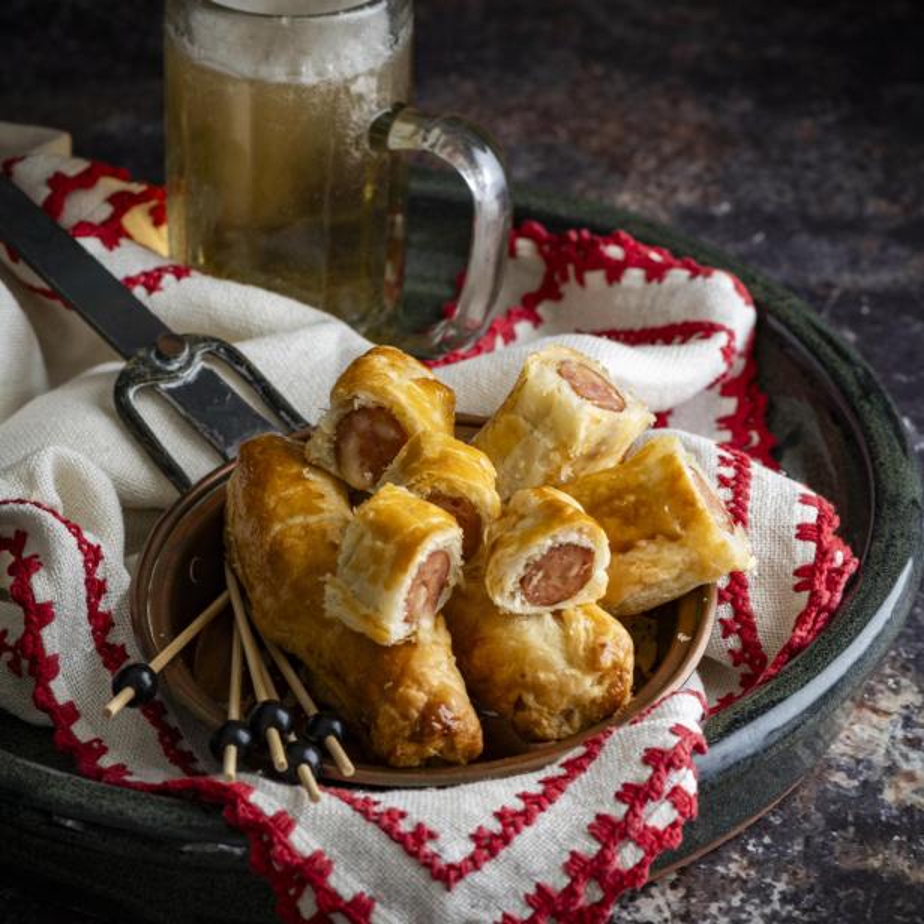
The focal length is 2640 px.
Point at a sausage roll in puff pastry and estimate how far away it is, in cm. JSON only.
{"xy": [332, 651], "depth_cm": 72.2}
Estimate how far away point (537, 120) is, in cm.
122.5
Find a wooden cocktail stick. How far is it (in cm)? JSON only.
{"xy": [254, 666], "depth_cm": 73.5}
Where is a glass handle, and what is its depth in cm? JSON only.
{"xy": [485, 216], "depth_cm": 90.8}
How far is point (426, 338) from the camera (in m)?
0.938
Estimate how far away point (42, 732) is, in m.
0.763
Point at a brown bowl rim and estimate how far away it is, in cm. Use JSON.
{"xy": [383, 774], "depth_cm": 70.1}
